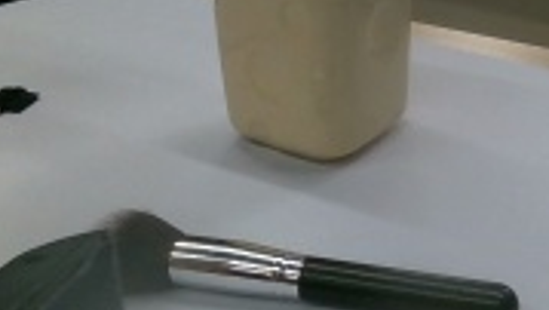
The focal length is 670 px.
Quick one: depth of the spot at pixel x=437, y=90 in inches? 16.6 inches
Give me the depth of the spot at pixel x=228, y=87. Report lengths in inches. 14.3 inches
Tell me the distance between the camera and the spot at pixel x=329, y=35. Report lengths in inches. 12.3 inches
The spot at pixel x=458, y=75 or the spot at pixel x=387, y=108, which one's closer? the spot at pixel x=387, y=108
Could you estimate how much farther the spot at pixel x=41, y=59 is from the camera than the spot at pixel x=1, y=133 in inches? 4.2 inches
